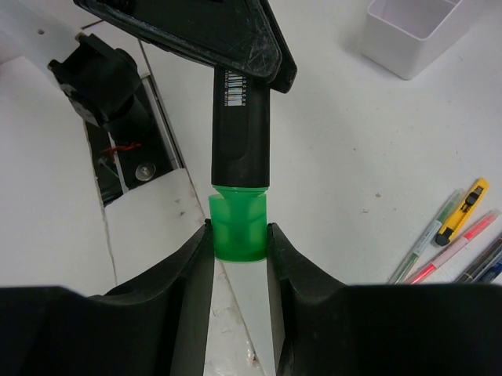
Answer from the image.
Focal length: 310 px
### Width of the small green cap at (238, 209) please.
I'd put it at 0.024 metres.

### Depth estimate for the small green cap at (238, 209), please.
It's about 0.132 metres away.

